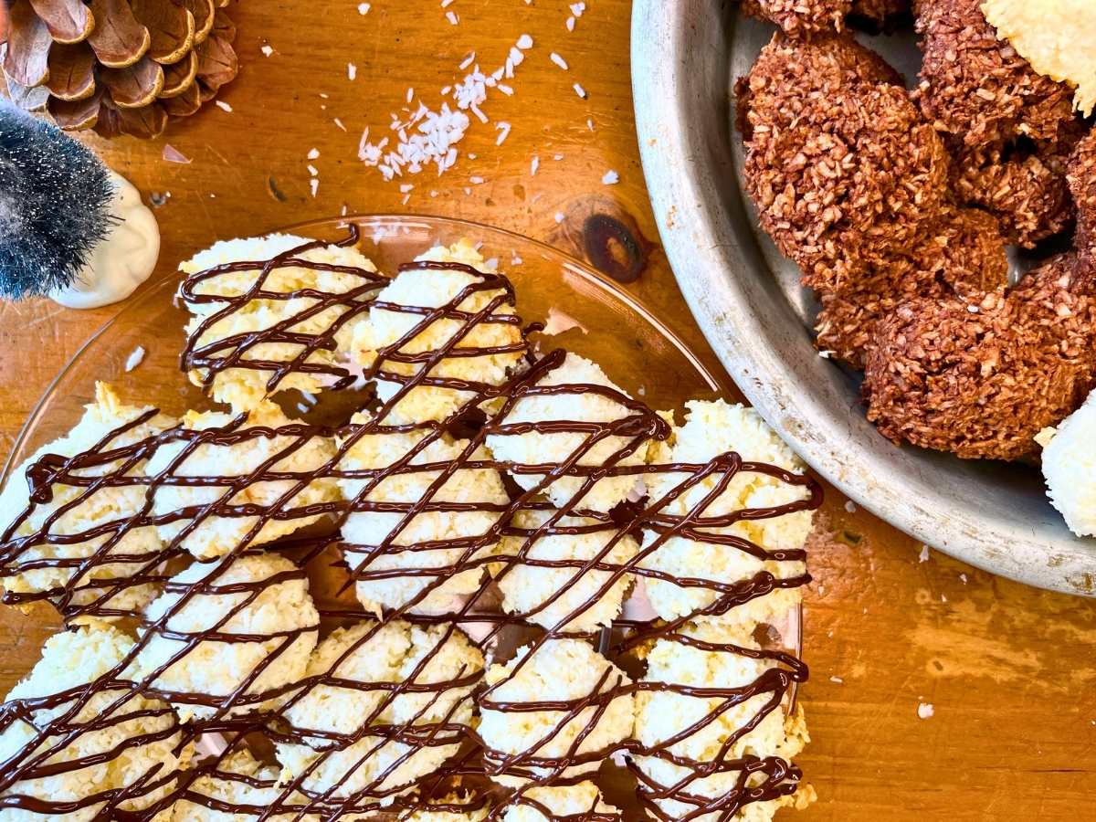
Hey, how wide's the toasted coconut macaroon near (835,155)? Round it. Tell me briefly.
Probably around 5 cm.
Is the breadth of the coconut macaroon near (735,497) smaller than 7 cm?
Yes
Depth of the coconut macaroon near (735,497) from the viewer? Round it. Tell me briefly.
Around 28 cm.
